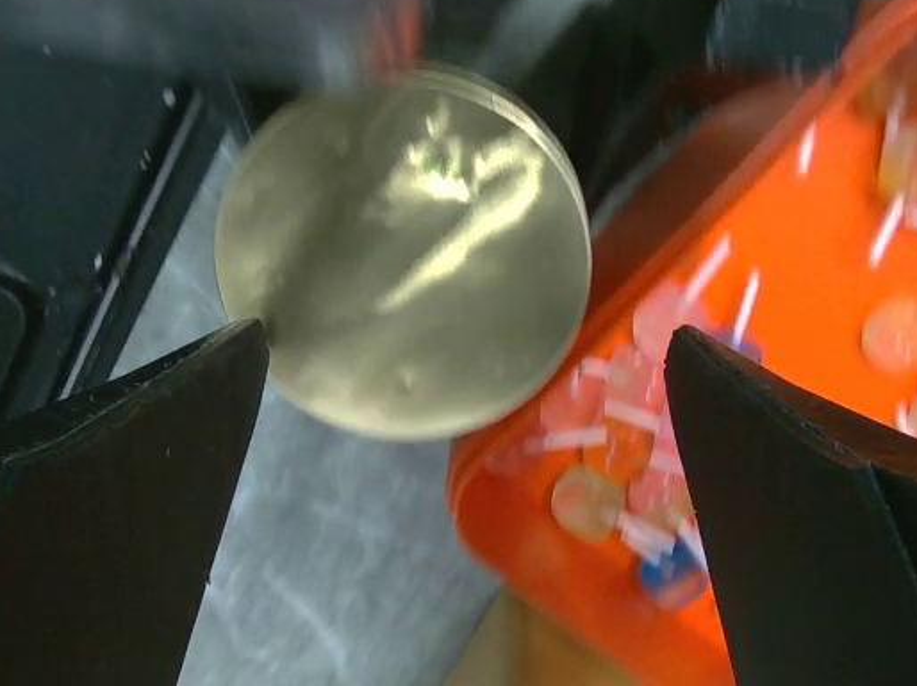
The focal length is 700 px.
> Quick one: lateral offset from the jaws to the orange tray at (805, 230) in inches? Round it. Return JSON. Positive means left.
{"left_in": -4}
